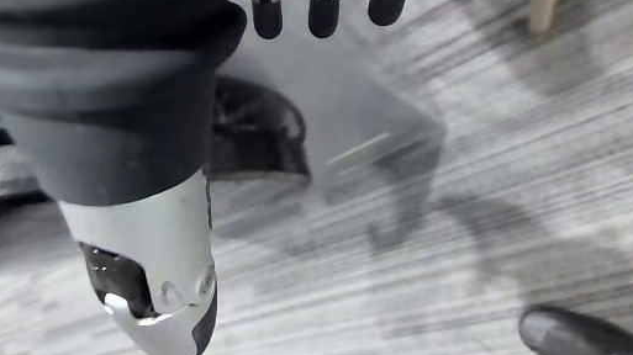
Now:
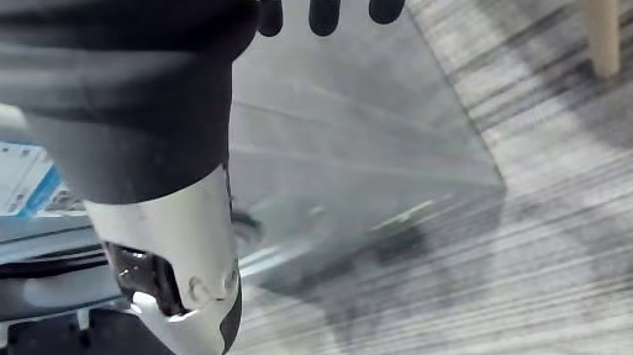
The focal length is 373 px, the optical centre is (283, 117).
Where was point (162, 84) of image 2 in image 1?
on the gripper
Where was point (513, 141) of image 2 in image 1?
[454, 89]
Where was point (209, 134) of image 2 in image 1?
on the gripper
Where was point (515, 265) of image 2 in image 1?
[449, 198]
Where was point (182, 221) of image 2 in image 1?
on the gripper
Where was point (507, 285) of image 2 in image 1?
[441, 216]
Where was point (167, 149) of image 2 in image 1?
on the gripper
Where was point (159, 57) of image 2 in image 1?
on the gripper
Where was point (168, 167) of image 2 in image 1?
on the gripper
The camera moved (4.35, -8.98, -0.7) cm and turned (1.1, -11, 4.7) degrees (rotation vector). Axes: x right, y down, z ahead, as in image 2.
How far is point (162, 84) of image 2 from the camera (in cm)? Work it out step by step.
In image 1: it moves with the camera, so can't triangulate
Depth by eye ≈ 6.2 cm
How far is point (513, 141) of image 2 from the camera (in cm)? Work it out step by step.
In image 1: (454, 89)
Lens distortion: small
With the camera's turn undone = (454, 89) rotated by (-1.1, 11, -4.7) degrees = (547, 75)
Parallax in y = 75 - 141 = -66 px
Pixels from centre = 75 - 117 = -42 px
Depth = (focal length × move down - pixels from centre × move ahead) / parallax = (373 × (-8.98) - (-42) × (-0.7)) / (-66) = (-3349.54 - 29.4) / (-66) = -3378.94 / (-66) = 51.2 cm
